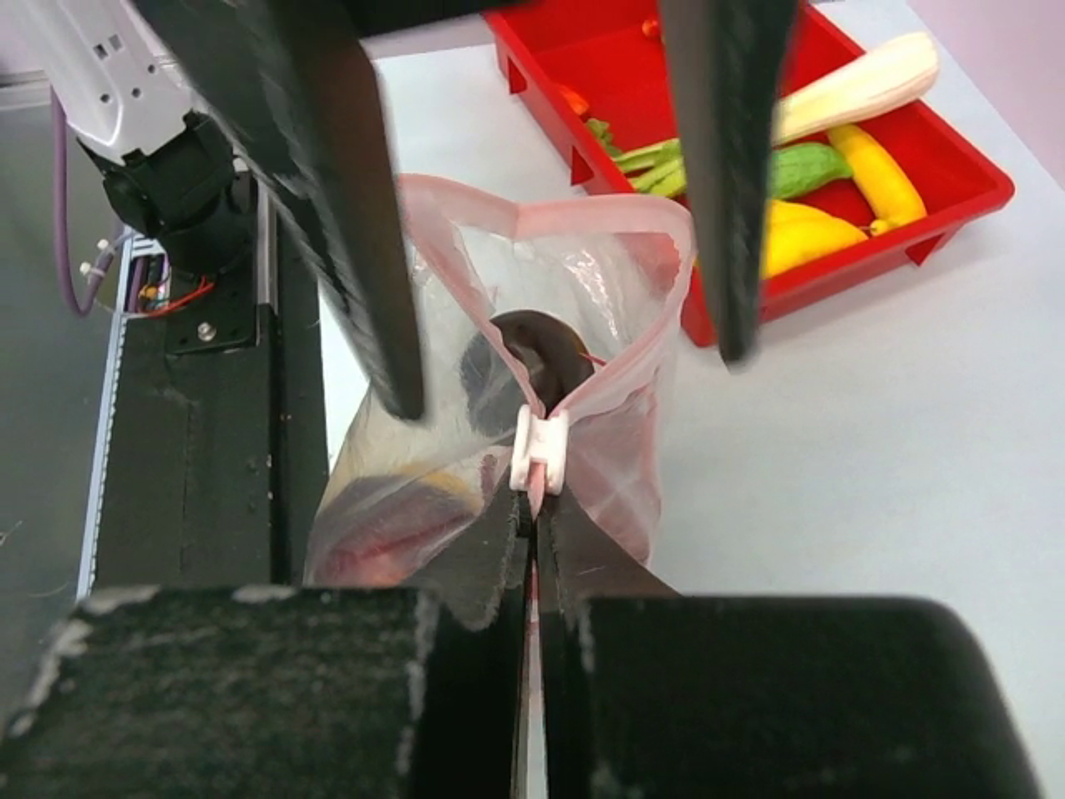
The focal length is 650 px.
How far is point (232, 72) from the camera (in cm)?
8.8
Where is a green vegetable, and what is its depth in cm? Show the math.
Location: (811, 165)
Edge pixels: (800, 143), (813, 188)
Size in the image = √((813 - 800)² + (188 - 143)²) = 47 px
Actual size ≈ 4.2 cm
Depth = focal length × actual size / size in the image = 650 × 4.2 / 47 = 58.1 cm
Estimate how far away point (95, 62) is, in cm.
38.2
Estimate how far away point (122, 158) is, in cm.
42.8
